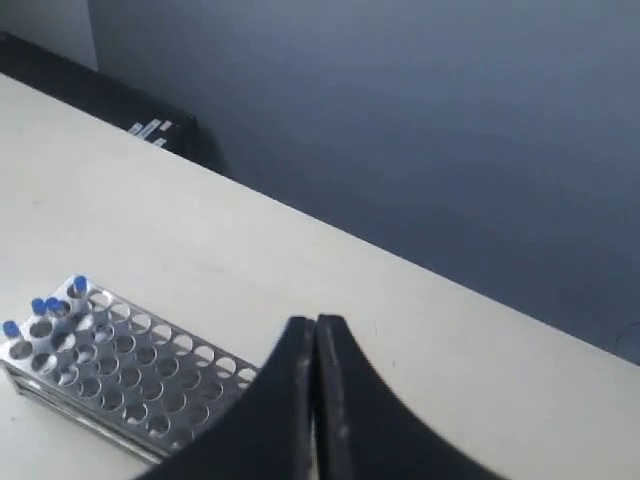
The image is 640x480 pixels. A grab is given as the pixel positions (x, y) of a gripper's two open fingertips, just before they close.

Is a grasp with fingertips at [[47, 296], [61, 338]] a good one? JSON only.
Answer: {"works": true}

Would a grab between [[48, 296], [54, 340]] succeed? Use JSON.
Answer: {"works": true}

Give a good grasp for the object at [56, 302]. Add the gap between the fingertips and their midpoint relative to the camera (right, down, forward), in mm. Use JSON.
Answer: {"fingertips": [[11, 325], [89, 309]], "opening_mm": 71, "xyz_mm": [-272, 100, 507]}

